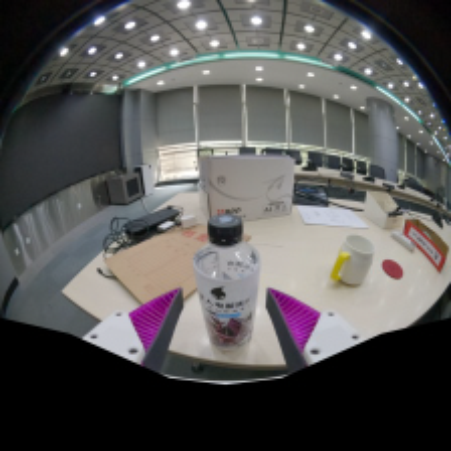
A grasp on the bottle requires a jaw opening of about 2 inches.
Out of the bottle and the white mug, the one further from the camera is the white mug.
